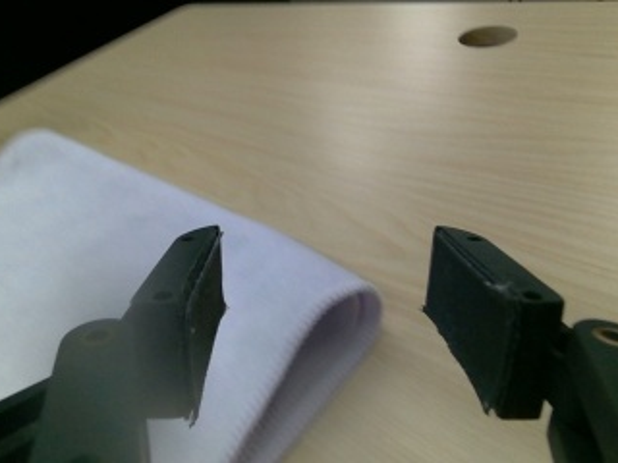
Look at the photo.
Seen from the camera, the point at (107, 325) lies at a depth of 7 cm.
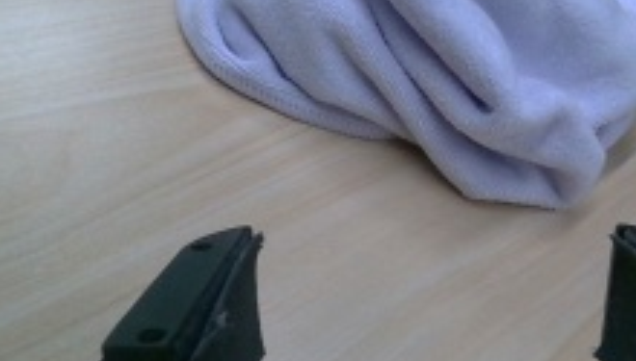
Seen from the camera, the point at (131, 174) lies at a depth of 20 cm.
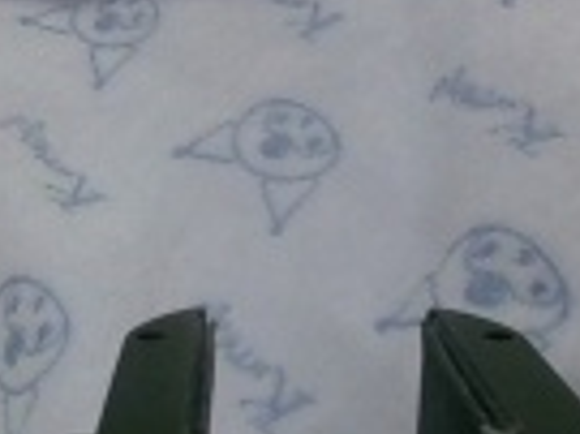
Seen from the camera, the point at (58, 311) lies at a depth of 16 cm.
